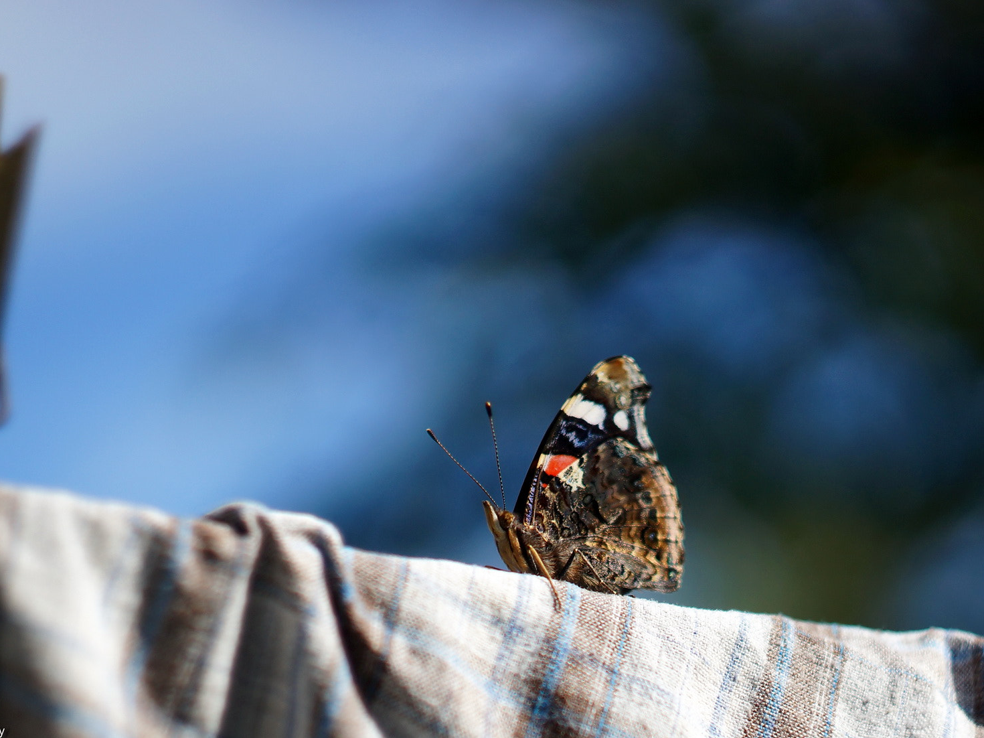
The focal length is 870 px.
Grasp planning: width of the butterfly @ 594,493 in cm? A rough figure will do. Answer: 3 cm
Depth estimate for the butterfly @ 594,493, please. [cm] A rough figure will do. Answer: 12 cm
